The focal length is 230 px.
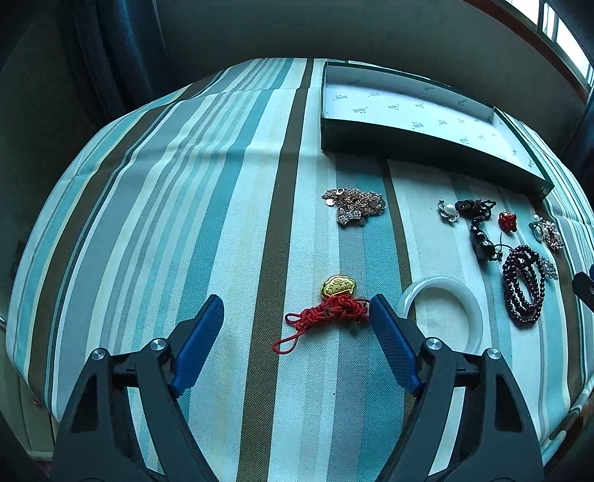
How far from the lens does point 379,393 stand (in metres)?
0.101

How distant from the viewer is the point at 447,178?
0.603 feet

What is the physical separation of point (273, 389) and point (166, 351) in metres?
0.067

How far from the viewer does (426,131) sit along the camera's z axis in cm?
22.7

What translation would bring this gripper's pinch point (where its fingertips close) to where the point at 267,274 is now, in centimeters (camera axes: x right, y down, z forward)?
(-1.9, -1.3, 1.0)

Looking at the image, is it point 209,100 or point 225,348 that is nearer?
point 225,348

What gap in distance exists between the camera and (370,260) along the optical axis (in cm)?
14.4

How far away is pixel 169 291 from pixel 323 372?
11.0cm

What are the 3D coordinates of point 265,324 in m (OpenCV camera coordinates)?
(-0.018, 0.049, 0.125)

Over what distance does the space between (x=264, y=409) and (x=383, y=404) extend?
0.218 ft

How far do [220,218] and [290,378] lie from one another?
120 millimetres

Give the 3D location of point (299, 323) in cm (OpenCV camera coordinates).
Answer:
(0.1, 4.5, 11.9)

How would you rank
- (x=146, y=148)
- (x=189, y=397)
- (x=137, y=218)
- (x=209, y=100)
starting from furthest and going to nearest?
(x=209, y=100) > (x=146, y=148) > (x=137, y=218) > (x=189, y=397)

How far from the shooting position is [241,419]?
0.095 meters

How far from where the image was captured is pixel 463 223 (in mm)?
158

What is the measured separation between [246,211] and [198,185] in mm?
58

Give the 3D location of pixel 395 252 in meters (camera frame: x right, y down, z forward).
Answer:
(0.068, 0.009, 0.146)

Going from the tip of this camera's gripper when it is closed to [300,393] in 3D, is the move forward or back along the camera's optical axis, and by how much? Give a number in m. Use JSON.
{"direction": "back", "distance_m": 0.027}

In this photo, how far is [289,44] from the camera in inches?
18.17

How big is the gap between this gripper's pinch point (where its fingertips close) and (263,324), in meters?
0.024

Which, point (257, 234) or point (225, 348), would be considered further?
point (257, 234)

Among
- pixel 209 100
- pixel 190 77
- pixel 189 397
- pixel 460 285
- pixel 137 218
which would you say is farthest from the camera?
pixel 190 77

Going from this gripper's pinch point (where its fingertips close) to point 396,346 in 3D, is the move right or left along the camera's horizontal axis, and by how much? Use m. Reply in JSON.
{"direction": "right", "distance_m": 0.039}

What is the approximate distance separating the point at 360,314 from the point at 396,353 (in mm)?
42

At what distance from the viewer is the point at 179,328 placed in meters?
0.080

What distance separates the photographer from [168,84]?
0.572m

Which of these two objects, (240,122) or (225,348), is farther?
(240,122)
